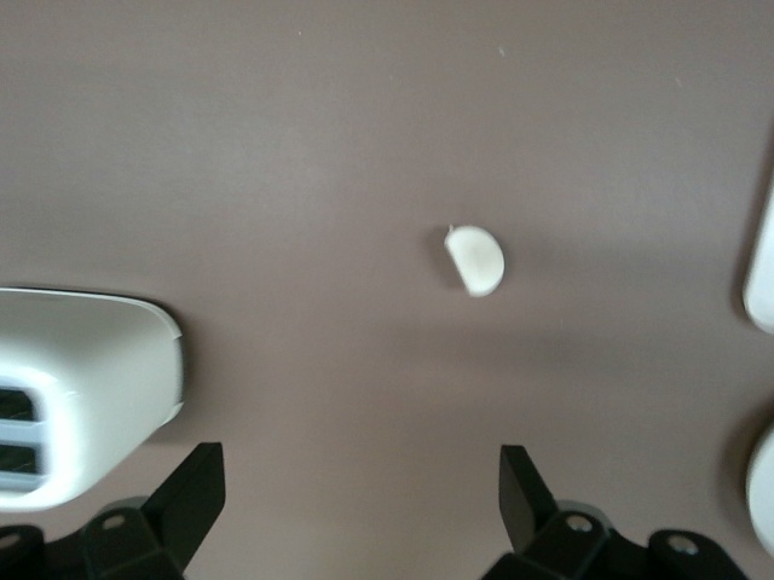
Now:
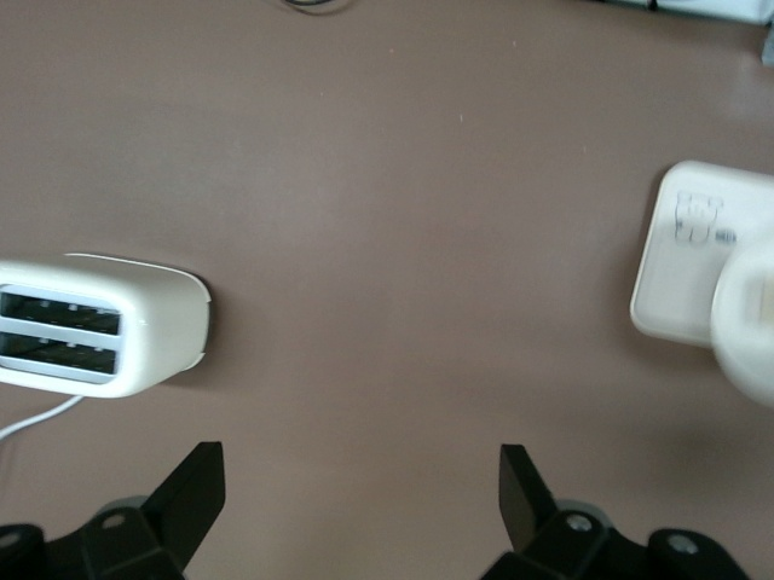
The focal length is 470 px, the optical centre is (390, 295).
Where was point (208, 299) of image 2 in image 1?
[176, 334]
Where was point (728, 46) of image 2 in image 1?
out of view
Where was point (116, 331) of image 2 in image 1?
[32, 415]
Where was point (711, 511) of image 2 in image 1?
out of view
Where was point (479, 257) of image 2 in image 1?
[537, 247]
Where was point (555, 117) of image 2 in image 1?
[637, 38]
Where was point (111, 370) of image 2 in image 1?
[37, 469]
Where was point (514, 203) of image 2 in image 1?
[582, 168]
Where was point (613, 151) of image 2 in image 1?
[722, 81]
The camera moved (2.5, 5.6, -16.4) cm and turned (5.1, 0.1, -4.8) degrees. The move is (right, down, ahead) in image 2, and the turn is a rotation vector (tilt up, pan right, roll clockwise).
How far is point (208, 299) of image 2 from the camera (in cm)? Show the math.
Match in image 1: (176, 334)
Lens distortion: small
Without the rotation = (176, 334) rotated by (-5.1, -0.1, 4.8) degrees = (169, 358)
Parallax in y = 358 - 299 = 59 px
Pixels from centre = 358 - 295 = 63 px
Depth = (focal length * move down - pixels from centre * move ahead) / parallax = (470 * 5.6 - 63 * (-16.4)) / 59 = (2632 - (-1033.2)) / 59 = 3665.2 / 59 = 62.1 cm
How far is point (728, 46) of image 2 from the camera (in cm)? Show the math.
Match in image 1: out of view, so can't triangulate
Estimated depth ~ 58.3 cm
